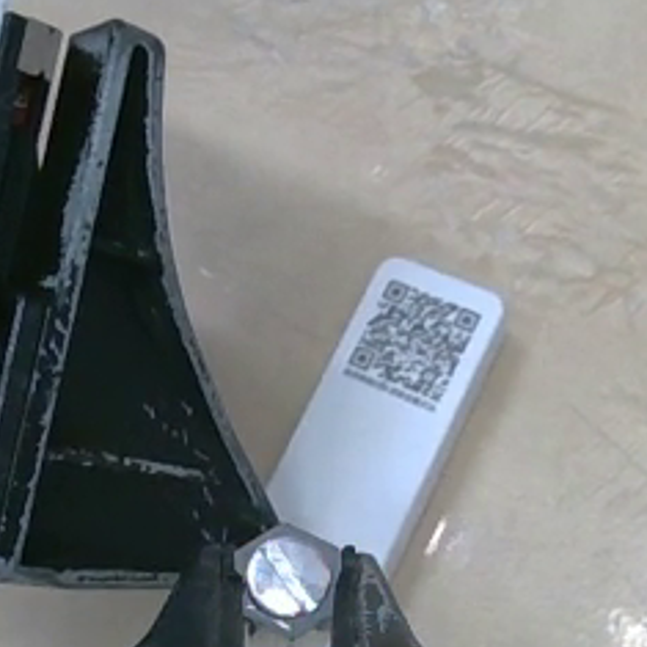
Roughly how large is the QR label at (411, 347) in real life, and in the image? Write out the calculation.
Actual span ~ 2.7 cm
Edges: (392, 392), (434, 296)
Span in the image = sqrt((434 - 392)**2 + (392 - 296)**2) = 105 px
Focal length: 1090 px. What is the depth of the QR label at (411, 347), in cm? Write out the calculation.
Depth = focal length * actual span / span in the image = 1090 * 2.7 / 105 = 28.0 cm
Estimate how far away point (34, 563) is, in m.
0.192
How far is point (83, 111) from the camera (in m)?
0.186
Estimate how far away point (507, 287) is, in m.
0.293
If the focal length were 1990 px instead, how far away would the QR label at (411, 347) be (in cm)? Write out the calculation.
Depth = focal length * actual span / span in the image = 1990 * 2.7 / 105 = 51.2 cm
